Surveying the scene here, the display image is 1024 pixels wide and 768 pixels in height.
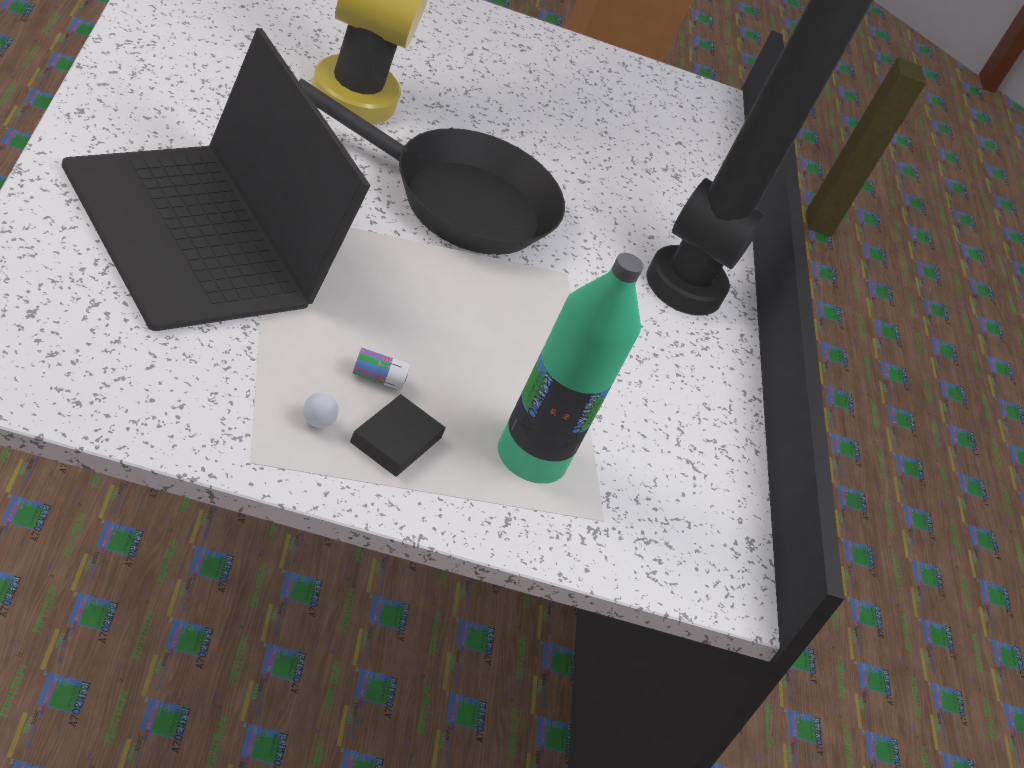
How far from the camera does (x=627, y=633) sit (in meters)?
2.283

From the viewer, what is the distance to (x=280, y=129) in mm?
1836

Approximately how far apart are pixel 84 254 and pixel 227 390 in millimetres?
256

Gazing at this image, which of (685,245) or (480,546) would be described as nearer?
(480,546)

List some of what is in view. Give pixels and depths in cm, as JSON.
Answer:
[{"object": "box", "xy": [397, 435], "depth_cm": 169.7}, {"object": "pan", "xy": [466, 183], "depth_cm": 211.1}]

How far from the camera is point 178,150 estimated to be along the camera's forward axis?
1.938m

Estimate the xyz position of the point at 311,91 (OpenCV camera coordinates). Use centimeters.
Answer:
(-27.2, -39.6, 202.8)

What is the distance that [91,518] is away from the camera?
241.9cm

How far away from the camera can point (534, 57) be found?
95.37 inches

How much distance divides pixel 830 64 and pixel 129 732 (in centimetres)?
135.0

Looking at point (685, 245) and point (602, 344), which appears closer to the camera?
point (602, 344)

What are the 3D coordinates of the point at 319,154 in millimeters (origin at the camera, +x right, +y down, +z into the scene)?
(-229, -272, 1776)

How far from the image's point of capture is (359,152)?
2.086 metres

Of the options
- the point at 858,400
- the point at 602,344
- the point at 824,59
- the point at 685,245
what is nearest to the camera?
the point at 602,344

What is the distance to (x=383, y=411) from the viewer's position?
171.6 cm

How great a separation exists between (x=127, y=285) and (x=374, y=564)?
3.049ft

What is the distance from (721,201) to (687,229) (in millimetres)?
63

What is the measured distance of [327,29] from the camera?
7.477ft
